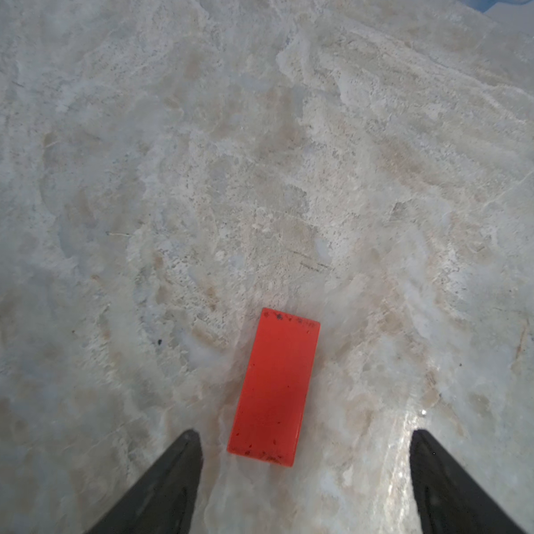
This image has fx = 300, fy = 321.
### The loose red block @ [275, 388] - right of the hand or not?
No.

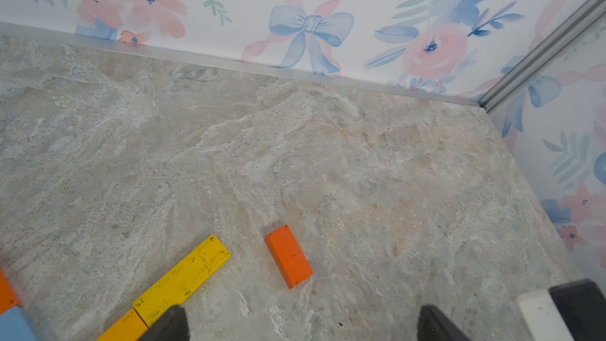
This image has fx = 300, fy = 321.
### The loose orange block - right of the hand or not?
No.

